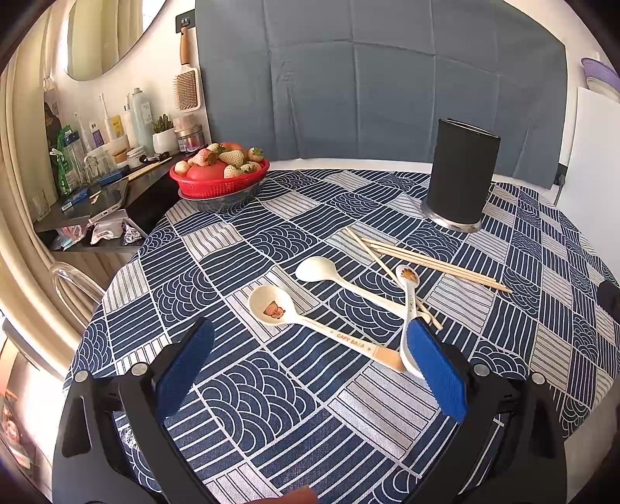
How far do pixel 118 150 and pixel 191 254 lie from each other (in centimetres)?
52.3

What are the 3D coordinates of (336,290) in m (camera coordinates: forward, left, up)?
(0.246, -0.028, -0.040)

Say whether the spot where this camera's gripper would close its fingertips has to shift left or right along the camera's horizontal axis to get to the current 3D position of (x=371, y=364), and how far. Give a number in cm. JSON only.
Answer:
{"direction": "right", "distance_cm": 5.2}

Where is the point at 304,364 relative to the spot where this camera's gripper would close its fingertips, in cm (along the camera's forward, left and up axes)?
(5.2, 0.3, -5.8)

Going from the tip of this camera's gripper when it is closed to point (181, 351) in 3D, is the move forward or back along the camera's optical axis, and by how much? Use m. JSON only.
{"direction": "back", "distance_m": 0.055}

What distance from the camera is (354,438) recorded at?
0.428 ft

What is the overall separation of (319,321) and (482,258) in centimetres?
24.6

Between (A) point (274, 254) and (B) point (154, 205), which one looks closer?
(A) point (274, 254)

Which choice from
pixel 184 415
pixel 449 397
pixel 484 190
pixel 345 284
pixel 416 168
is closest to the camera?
pixel 449 397

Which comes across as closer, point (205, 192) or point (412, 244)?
point (412, 244)

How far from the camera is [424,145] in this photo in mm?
529

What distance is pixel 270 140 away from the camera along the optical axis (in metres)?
0.556

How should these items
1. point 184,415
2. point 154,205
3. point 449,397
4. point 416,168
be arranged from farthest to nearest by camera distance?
point 416,168 > point 154,205 > point 184,415 > point 449,397

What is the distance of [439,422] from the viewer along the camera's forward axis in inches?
5.06

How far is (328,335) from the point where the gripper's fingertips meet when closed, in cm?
7.4

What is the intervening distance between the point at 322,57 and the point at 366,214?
0.394 metres

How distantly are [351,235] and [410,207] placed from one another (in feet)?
0.455

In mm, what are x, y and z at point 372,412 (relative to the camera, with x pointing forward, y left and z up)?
(144, -48, -119)

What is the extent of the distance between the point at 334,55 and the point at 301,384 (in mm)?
606

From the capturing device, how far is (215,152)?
0.341 m

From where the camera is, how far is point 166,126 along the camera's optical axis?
479mm

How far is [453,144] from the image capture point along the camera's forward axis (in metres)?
0.269

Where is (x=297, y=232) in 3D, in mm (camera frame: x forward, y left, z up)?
(332, 16, 28)

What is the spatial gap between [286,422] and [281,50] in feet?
2.128

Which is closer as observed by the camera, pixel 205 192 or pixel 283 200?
pixel 205 192

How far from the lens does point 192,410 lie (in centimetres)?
14.4

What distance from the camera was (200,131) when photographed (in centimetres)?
51.5
